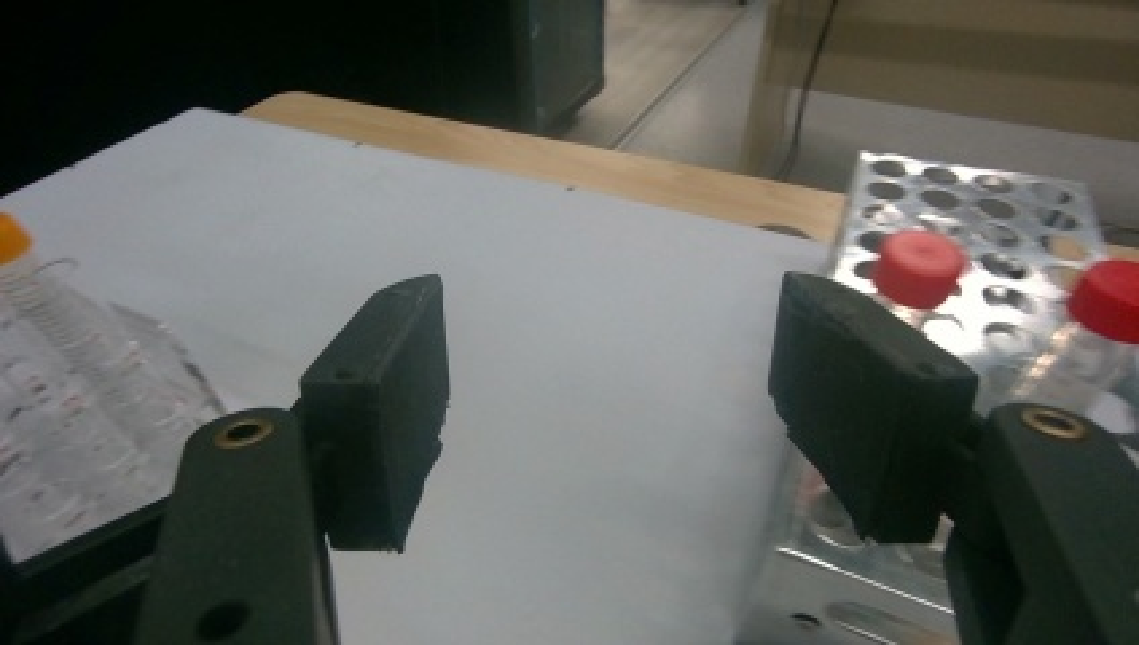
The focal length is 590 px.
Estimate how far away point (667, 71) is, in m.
2.395
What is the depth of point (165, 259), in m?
0.384
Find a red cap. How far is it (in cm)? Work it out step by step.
Position in the image: (920, 267)
Edge pixels: (907, 306), (930, 231)
Apparent size = sqrt((930 - 907)^2 + (306 - 231)^2) = 78 px
True size: about 2.1 cm
Depth = focal length * true size / apparent size = 590 * 2.1 / 78 = 15.9 cm
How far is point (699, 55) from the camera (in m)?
2.523
